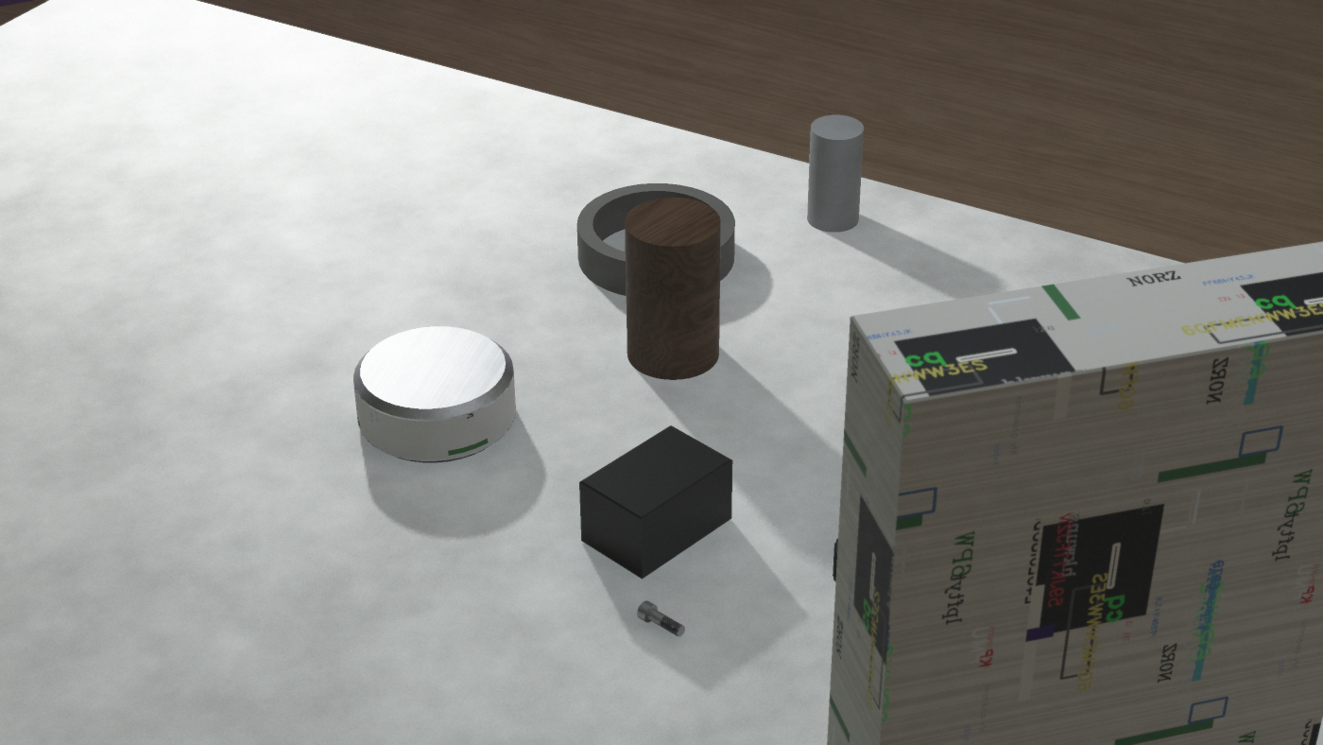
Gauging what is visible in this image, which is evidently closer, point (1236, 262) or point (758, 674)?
point (1236, 262)

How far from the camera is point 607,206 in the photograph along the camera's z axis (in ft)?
4.19

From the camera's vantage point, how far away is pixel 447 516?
1.06 metres

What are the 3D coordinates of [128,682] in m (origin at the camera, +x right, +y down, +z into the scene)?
(-0.246, 0.143, 0.966)

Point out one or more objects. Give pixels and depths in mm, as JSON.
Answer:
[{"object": "box", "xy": [656, 501], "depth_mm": 1011}, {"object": "bolt", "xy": [659, 618], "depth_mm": 989}]

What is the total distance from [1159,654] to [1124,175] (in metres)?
2.28

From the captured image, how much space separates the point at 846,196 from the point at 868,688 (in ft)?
1.88

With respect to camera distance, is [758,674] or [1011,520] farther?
[758,674]

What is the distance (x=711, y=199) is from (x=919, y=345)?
0.60 m

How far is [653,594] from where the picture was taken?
1014 mm

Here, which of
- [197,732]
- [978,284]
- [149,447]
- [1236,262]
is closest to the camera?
[1236,262]

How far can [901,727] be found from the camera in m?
0.75

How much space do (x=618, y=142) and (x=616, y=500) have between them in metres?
0.43

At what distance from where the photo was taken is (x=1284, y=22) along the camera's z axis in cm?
336.1

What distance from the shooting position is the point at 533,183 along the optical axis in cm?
134.3

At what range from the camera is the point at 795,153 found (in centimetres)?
301.4

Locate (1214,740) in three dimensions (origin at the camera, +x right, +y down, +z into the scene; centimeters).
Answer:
(21.0, 14.0, 79.7)

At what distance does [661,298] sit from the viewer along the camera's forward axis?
1132 mm
